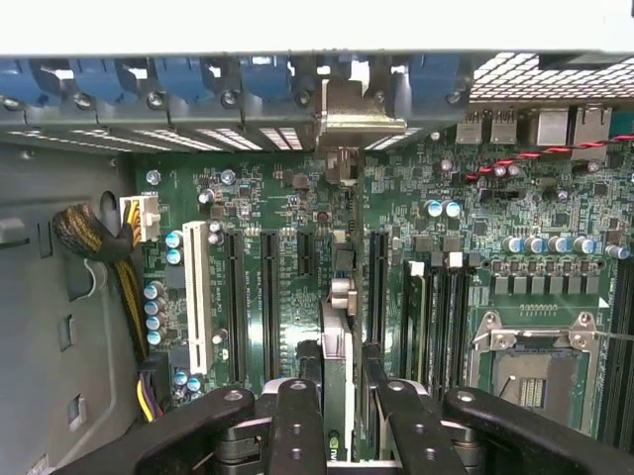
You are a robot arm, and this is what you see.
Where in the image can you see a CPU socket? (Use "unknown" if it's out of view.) (535, 367)
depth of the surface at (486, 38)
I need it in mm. 65mm.
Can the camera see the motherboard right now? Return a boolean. True
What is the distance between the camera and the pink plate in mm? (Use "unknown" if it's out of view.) unknown
